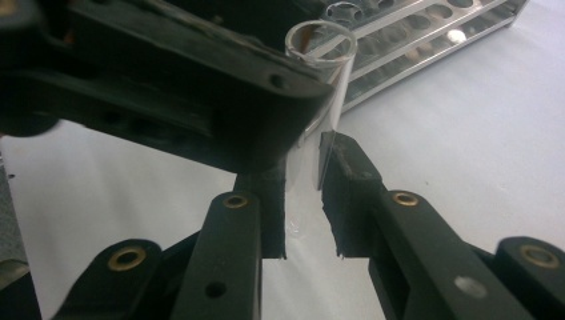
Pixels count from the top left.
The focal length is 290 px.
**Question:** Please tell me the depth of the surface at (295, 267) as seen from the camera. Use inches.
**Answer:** I'd say 6.0 inches.

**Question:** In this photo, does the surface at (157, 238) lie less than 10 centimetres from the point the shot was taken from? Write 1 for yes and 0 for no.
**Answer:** 0

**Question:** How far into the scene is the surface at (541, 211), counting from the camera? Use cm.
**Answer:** The depth is 16.7 centimetres.

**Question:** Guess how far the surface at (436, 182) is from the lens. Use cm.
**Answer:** The surface at (436, 182) sits about 17.9 centimetres away.

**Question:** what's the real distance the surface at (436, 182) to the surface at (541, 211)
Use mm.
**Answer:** Around 59 millimetres, point to point.

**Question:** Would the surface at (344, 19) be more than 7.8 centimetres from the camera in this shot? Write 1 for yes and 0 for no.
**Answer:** 1

